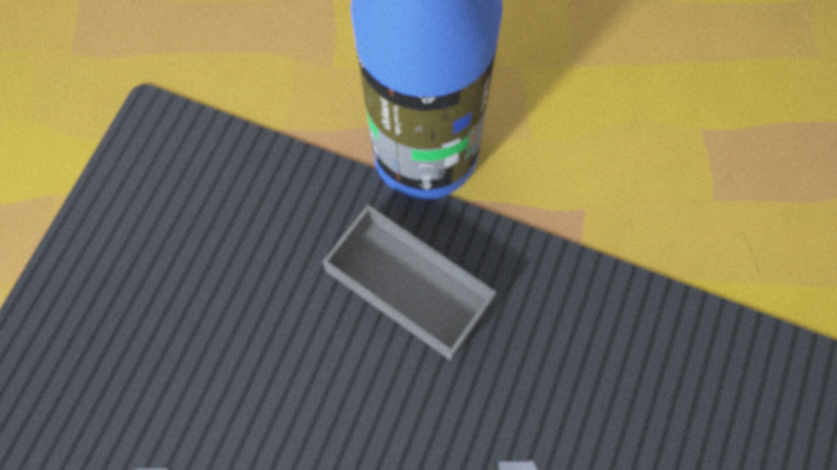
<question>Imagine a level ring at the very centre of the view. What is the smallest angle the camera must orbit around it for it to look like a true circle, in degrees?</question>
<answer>19</answer>
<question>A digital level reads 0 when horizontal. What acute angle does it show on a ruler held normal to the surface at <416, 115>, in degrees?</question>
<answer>0</answer>
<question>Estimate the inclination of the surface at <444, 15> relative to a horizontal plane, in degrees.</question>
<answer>64</answer>
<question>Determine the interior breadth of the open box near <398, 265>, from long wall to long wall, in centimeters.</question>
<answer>3.9</answer>
